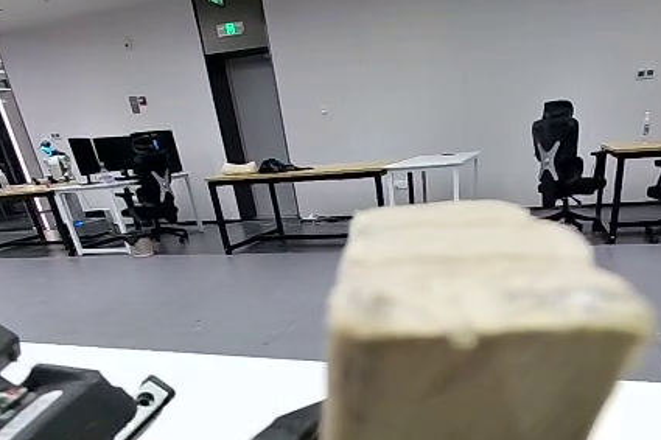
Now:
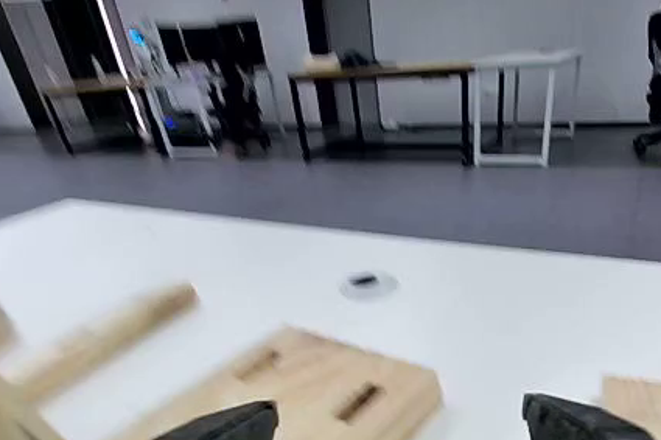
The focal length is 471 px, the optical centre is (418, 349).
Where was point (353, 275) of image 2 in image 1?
hidden
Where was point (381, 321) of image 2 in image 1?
out of view
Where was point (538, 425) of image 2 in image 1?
on the gripper
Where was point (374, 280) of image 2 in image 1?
hidden
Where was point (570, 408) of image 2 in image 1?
on the gripper
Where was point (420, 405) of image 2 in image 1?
out of view
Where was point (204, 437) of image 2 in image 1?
on the gripper
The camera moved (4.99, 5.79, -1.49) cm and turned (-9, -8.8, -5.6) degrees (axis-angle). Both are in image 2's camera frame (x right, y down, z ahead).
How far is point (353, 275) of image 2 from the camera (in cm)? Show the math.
In image 1: hidden, so can't triangulate
Estimated depth ≈ 48.2 cm
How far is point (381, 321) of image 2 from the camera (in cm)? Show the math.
In image 1: out of view, so can't triangulate
Estimated depth ≈ 40.4 cm
